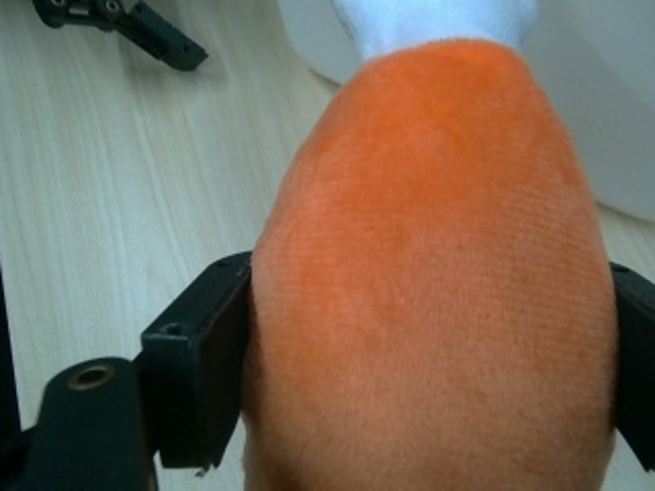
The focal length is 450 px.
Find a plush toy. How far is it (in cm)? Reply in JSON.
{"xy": [428, 379], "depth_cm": 6.6}
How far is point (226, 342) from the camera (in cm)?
7.3
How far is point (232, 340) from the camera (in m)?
0.075
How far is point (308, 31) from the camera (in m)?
0.223
